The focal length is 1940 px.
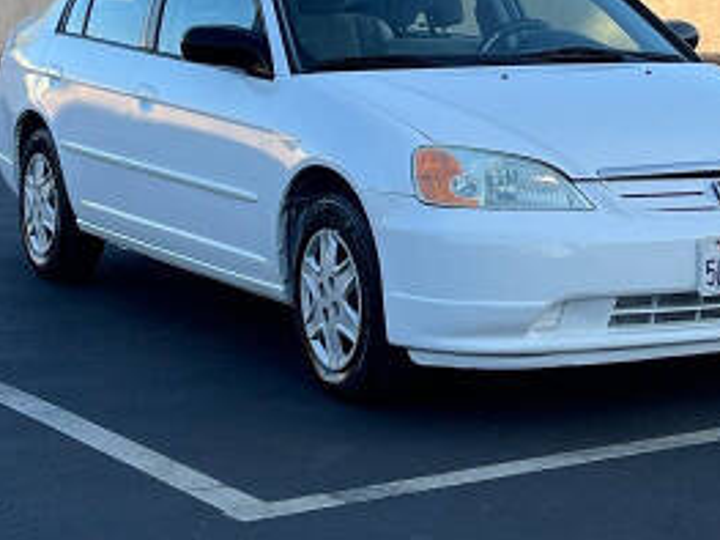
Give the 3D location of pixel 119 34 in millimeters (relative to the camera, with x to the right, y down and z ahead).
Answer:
(-1003, -985, 8171)

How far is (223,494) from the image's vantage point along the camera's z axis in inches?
209

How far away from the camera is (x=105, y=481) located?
548cm

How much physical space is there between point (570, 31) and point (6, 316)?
260cm

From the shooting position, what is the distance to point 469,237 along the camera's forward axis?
19.0 feet

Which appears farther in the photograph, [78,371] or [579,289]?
[78,371]

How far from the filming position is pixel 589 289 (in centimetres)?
576

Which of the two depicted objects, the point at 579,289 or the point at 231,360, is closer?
the point at 579,289

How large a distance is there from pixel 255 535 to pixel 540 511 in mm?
756

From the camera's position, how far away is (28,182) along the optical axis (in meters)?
8.93

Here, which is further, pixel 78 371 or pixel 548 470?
pixel 78 371

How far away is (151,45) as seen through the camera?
7.84 metres

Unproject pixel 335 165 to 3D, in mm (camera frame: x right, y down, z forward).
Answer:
(-78, -334, 6242)

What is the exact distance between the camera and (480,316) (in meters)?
5.82

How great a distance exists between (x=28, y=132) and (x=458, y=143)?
3528 millimetres

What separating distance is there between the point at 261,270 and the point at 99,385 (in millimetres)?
673

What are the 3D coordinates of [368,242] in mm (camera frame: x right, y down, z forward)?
(27, -87, 6126)

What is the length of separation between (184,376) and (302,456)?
1.24 metres

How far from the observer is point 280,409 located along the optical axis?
20.7 ft

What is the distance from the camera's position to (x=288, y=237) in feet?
21.7

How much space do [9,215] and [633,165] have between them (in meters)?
6.03
